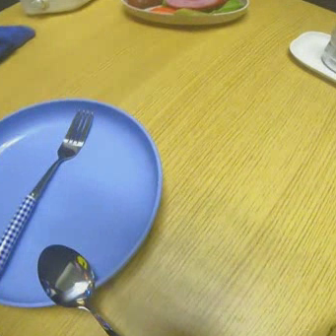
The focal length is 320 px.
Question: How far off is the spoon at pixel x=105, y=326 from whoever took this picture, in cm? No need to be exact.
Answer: roughly 20 cm

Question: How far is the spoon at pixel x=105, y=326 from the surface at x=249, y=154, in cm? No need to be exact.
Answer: roughly 21 cm

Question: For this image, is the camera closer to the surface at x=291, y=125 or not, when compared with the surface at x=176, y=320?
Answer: no

